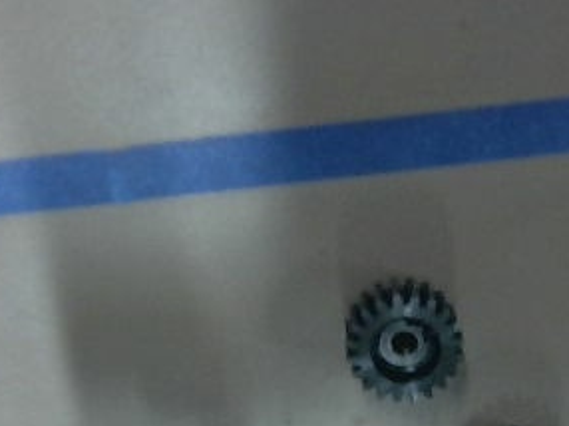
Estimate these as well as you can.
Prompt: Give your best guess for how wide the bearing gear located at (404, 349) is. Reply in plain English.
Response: About 2.1 cm across.

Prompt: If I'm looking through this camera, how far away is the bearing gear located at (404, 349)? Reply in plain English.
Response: Approximately 17.4 cm.

